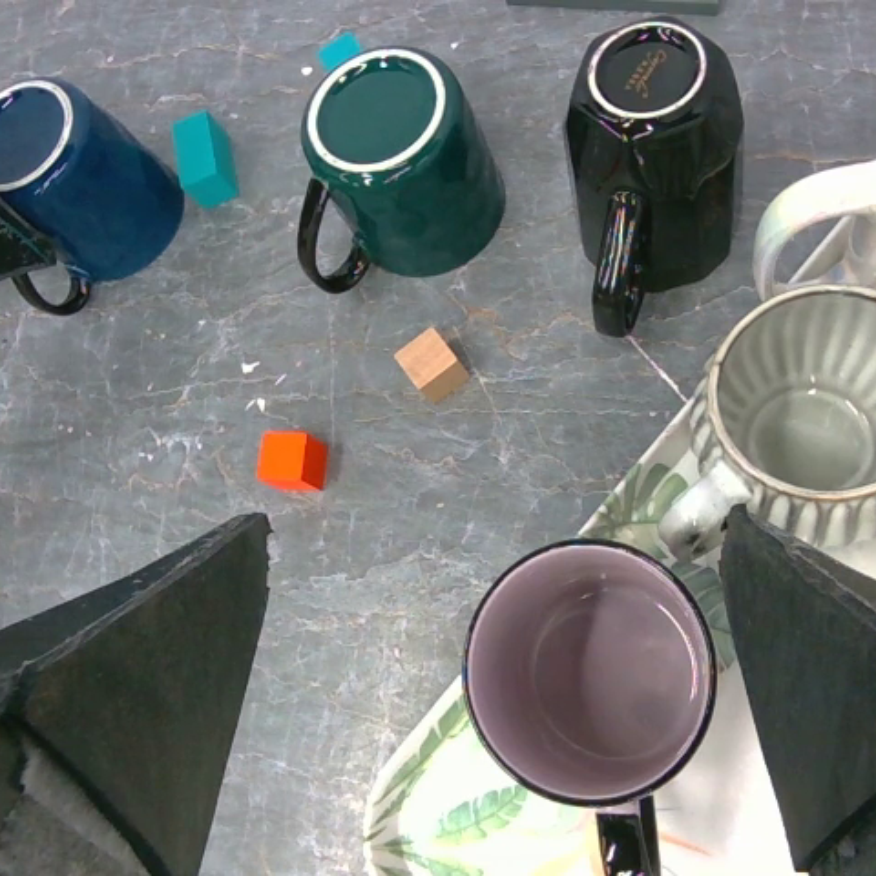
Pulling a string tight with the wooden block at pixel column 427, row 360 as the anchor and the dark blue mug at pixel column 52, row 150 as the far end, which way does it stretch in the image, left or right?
left
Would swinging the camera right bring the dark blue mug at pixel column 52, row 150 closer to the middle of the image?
no
